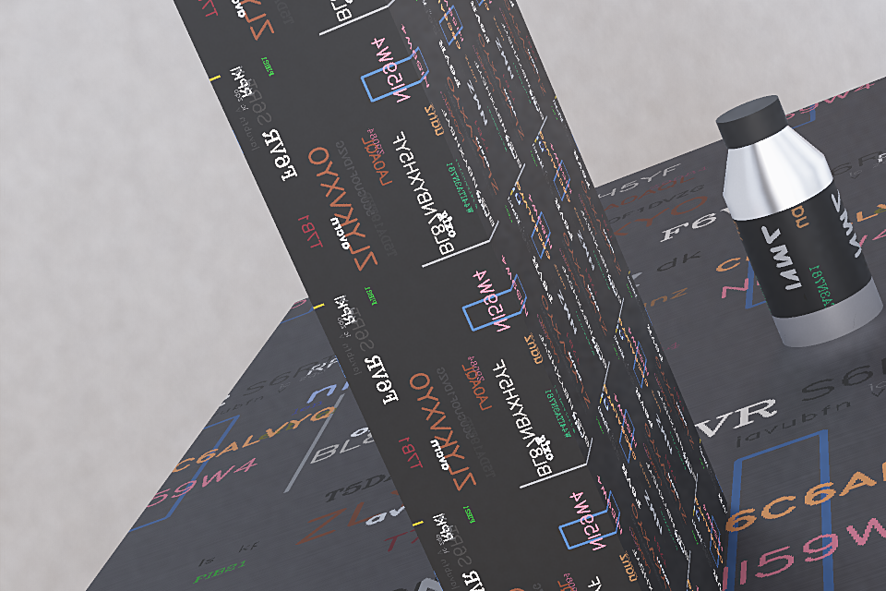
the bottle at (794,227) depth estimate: 981 mm
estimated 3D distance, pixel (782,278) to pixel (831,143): 380 mm
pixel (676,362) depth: 1060 mm
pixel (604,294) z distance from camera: 768 mm
